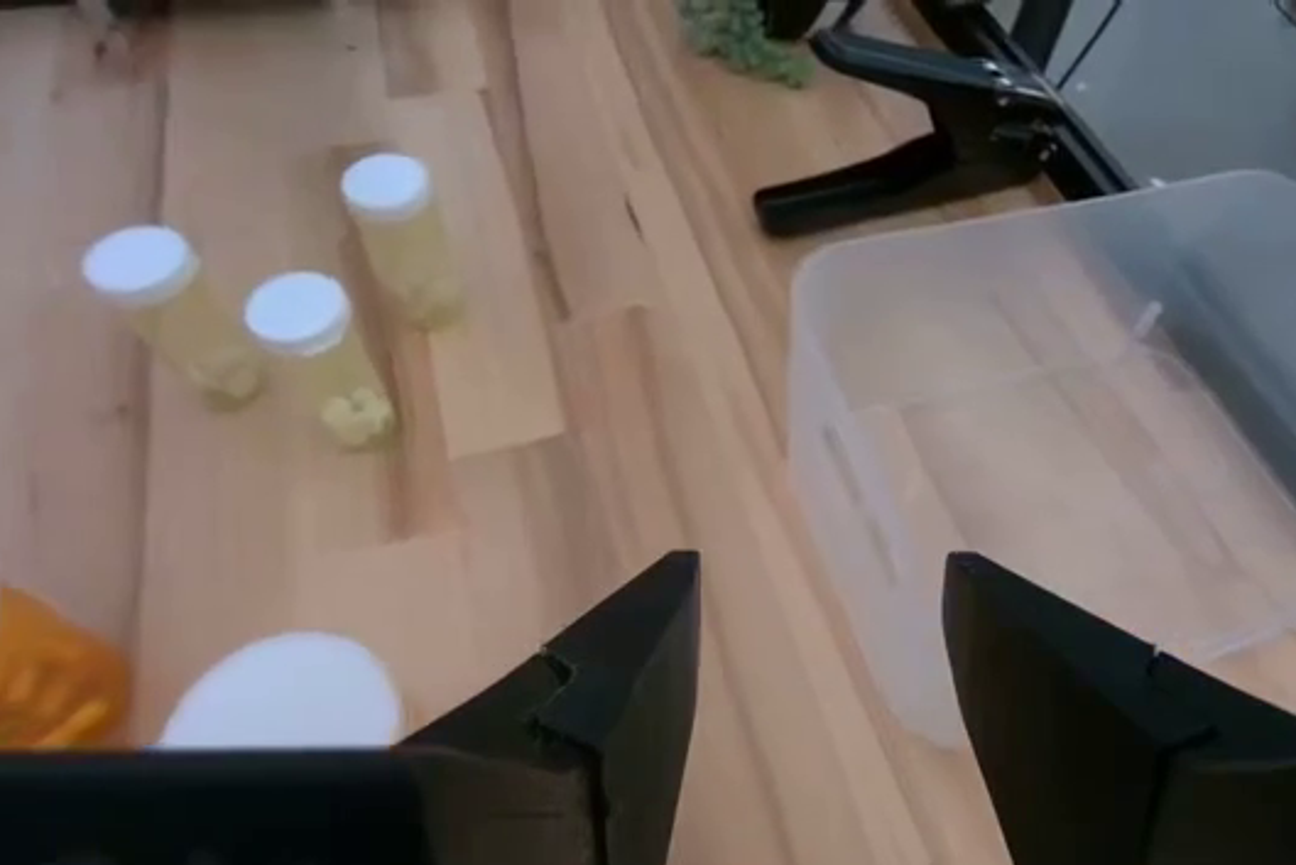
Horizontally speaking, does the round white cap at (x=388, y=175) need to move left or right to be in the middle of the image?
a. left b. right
b
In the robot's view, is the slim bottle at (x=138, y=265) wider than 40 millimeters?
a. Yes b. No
b
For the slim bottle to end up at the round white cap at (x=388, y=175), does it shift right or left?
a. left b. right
b
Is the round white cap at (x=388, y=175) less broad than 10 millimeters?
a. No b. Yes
a
